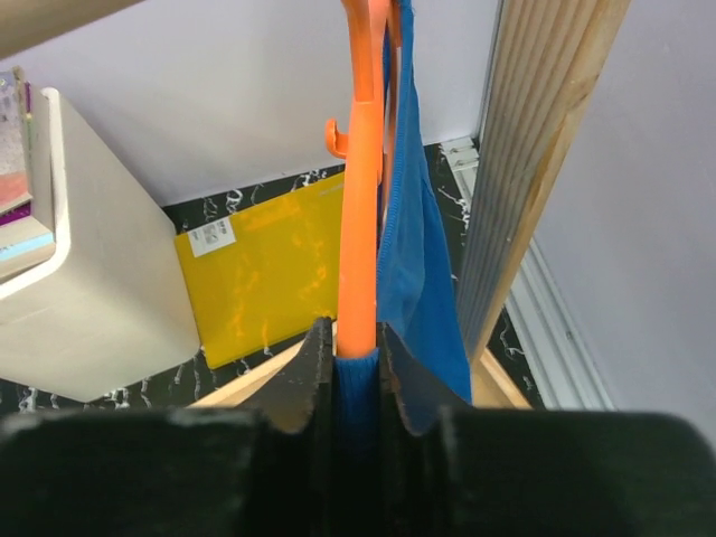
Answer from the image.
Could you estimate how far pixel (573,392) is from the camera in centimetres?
58.0 cm
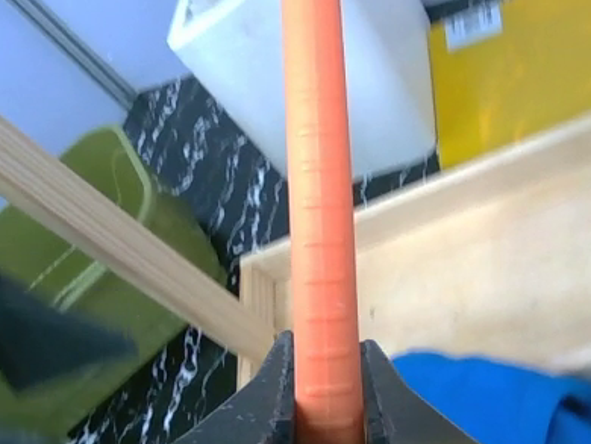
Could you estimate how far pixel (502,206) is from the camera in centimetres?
59.3 cm
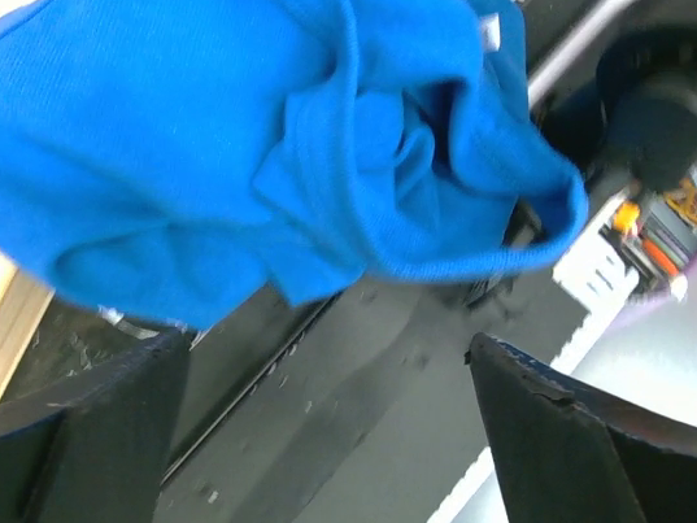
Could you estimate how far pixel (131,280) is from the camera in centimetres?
21.0 cm
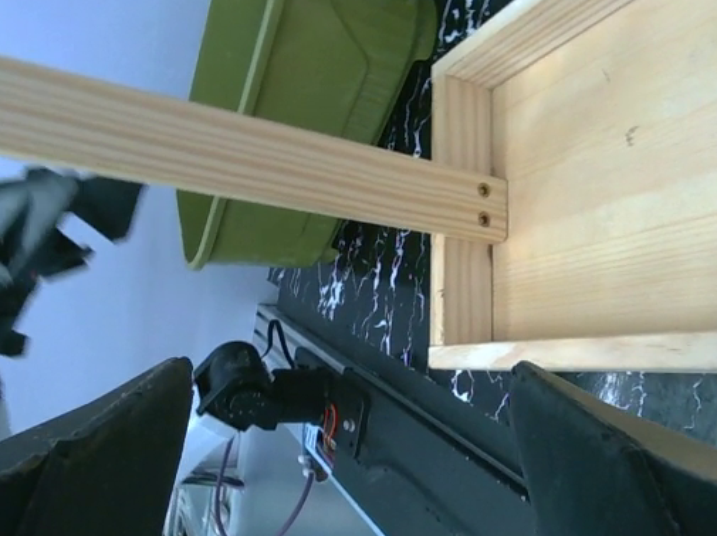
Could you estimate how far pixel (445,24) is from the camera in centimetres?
53.0 cm
